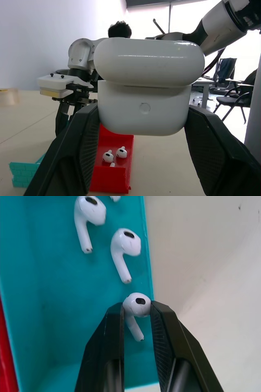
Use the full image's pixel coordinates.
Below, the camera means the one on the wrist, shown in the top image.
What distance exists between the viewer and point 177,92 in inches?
3.20

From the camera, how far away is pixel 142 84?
0.08 m

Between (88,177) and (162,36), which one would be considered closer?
(88,177)

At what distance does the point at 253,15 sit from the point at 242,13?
1.6cm

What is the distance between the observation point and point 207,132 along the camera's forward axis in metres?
0.07

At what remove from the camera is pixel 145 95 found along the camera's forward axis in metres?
0.08

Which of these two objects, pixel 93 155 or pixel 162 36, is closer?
pixel 93 155

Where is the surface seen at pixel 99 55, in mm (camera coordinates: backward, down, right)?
(-76, -20, -14)

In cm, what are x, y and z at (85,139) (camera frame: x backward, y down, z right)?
(-6.6, 1.7, -1.9)

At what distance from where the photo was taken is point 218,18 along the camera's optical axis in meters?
0.26

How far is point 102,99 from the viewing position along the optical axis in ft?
0.28

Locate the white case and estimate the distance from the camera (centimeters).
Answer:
(144, 98), 8.3 centimeters

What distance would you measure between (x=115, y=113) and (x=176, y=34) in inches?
11.27

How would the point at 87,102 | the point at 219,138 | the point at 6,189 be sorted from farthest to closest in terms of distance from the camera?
1. the point at 87,102
2. the point at 6,189
3. the point at 219,138

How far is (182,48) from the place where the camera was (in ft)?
0.24

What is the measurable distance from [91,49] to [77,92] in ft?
0.31

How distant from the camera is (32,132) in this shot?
1.174ft
